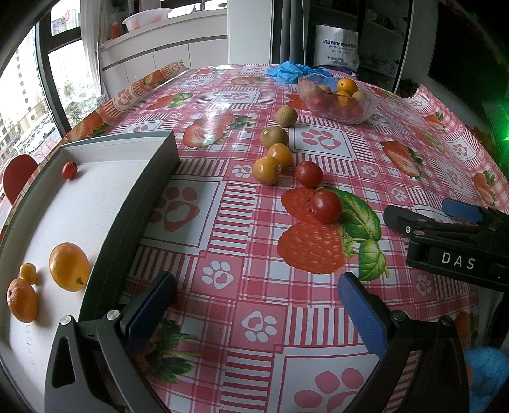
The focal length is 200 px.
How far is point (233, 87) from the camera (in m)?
0.323
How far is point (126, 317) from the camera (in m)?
0.060
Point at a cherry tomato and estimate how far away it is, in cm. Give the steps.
Position in the image: (324, 204)
Endpoints: (310, 197), (340, 215)
Apparent size = √((340 - 310)² + (215 - 197)²) = 35 px
Actual size ≈ 2.4 cm
Depth = focal length × actual size / apparent size = 200 × 2.4 / 35 = 13.7 cm
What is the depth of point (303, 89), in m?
0.224
